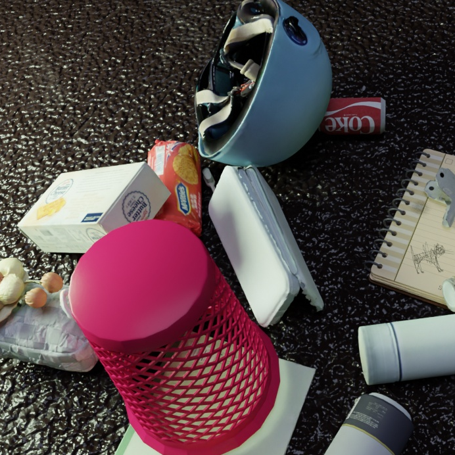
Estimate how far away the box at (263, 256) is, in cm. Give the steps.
Opposite edges: (206, 169), (275, 324)
Actual size ≈ 21.4 cm
Size in pixels = sqrt((275 - 206)^2 + (324 - 169)^2) = 170 px
Focal length ≈ 600 px
Depth = focal length * actual size / size in pixels = 600 * 21.4 / 170 = 75.5 cm
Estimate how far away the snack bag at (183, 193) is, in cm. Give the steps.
Opposite edges: (157, 140), (198, 235)
Actual size ≈ 14.4 cm
Size in pixels = sqrt((198 - 157)^2 + (235 - 140)^2) = 103 px
Depth = focal length * actual size / size in pixels = 600 * 14.4 / 103 = 83.9 cm
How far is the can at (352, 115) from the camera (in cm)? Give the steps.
Opposite edges: (323, 117), (385, 117)
Actual size ≈ 9.2 cm
Size in pixels = 385 - 323 = 62 px
Depth = focal length * actual size / size in pixels = 600 * 9.2 / 62 = 89.0 cm
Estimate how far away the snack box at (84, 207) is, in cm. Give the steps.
Opposite edges: (25, 235), (154, 171)
Actual size ≈ 18.8 cm
Size in pixels = sqrt((154 - 25)^2 + (235 - 171)^2) = 144 px
Depth = focal length * actual size / size in pixels = 600 * 18.8 / 144 = 78.3 cm
